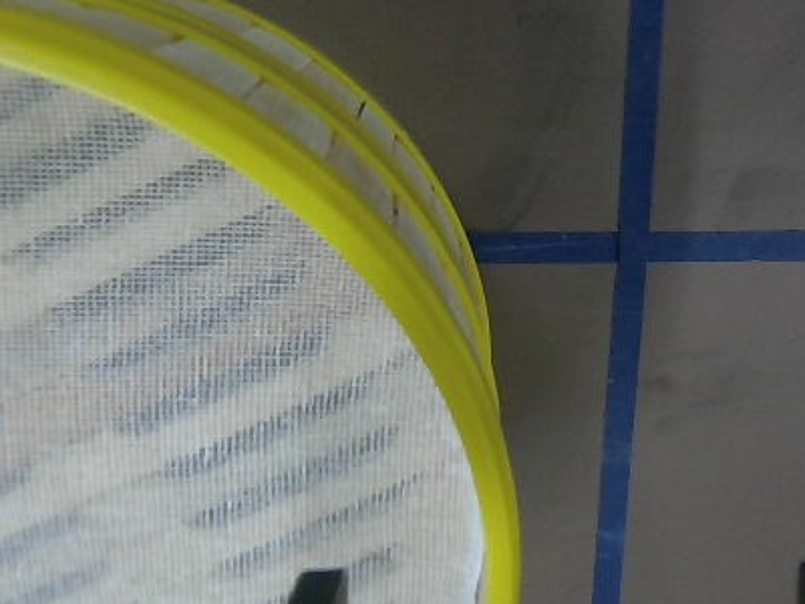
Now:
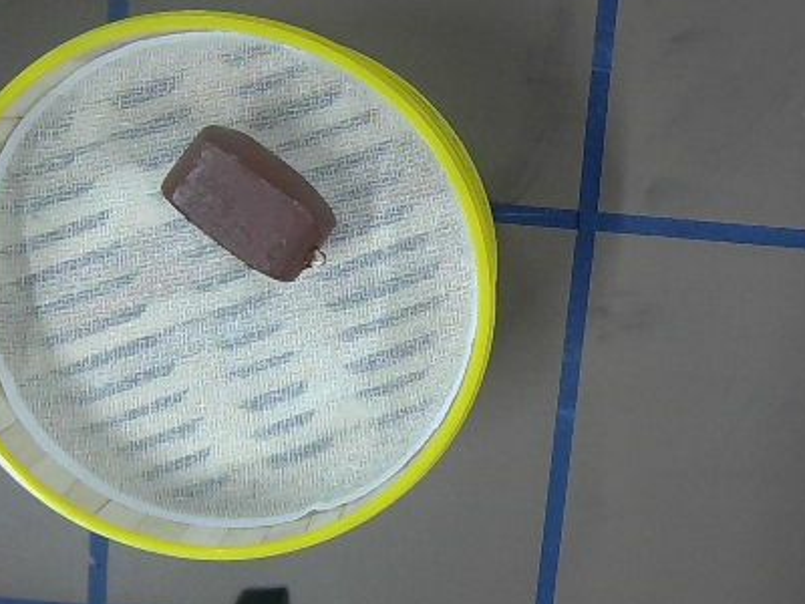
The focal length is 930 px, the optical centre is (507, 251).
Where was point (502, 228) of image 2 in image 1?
[493, 276]
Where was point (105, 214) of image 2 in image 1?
out of view
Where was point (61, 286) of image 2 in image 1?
out of view
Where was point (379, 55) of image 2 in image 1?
out of view
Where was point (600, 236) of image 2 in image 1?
[655, 269]
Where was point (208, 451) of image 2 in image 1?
out of view
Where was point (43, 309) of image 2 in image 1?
out of view
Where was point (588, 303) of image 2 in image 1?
[639, 373]
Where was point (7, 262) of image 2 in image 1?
out of view
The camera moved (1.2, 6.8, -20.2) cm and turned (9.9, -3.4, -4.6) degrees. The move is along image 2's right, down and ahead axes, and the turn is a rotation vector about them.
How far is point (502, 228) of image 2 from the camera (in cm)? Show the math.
Same point in image 1: (493, 276)
Lens distortion: small
With the camera's turn undone = (493, 276) rotated by (-9.9, 3.4, 4.6) degrees = (540, 440)
Disparity in y = 440 - 228 = 212 px
Pixels from centre = 440 - 251 = 189 px
Depth = (focal length * move down - pixels from centre * move ahead) / disparity = (930 * 6.8 - 189 * (-20.2)) / 212 = (6324 - (-3817.8)) / 212 = 10141.8 / 212 = 47.8 cm
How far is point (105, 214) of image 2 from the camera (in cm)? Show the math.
Same point in image 1: out of view, so can't triangulate
Depth: about 39.4 cm
